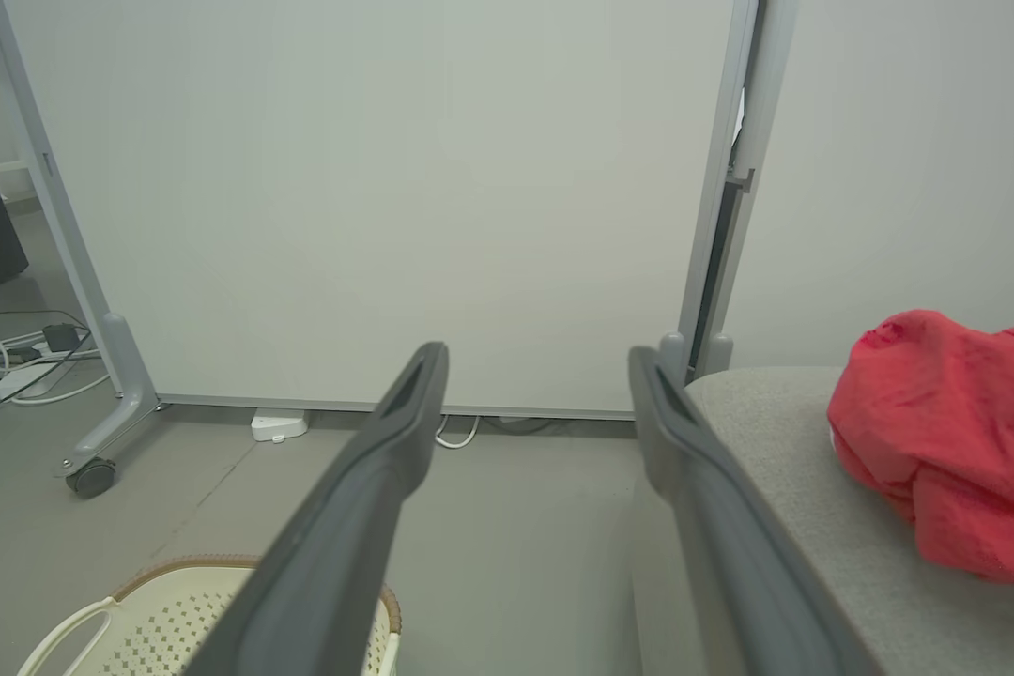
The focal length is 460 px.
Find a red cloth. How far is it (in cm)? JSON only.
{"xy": [990, 421], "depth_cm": 20.0}
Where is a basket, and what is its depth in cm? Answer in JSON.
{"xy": [163, 608], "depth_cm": 45.7}
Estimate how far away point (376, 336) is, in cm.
77.8
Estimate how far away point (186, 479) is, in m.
0.767
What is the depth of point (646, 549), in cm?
44.6
